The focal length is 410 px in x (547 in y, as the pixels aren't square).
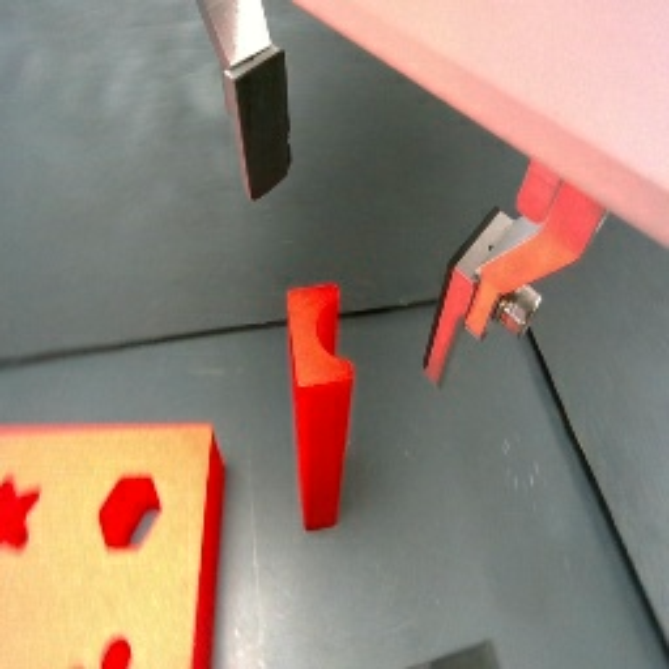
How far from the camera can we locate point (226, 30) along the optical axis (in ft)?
0.397

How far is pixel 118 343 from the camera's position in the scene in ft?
1.110

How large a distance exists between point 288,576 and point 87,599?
0.117m

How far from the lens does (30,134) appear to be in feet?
0.994

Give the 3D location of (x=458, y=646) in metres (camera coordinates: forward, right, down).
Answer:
(0.256, 0.084, 0.148)

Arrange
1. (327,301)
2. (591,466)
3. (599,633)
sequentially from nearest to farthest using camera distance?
1. (327,301)
2. (599,633)
3. (591,466)

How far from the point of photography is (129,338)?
338 mm

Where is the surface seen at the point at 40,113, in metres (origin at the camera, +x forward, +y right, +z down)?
(0.302, -0.214, -0.124)

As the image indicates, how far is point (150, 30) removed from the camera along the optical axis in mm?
303

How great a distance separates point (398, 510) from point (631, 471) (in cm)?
16.4

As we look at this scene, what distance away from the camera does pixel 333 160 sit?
0.337 m

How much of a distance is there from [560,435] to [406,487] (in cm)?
13.2

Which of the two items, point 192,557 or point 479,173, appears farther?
point 479,173

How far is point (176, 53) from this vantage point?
12.11 inches

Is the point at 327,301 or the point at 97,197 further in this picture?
the point at 97,197

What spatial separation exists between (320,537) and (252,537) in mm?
47

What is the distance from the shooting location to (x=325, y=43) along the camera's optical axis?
0.320 meters

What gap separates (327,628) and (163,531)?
11.3 centimetres

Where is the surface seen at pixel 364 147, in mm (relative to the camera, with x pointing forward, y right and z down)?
(338, 31, -117)

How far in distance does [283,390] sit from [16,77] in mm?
263

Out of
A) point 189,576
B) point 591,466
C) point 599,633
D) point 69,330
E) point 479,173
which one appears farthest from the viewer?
point 479,173

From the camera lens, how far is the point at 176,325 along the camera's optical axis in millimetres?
342
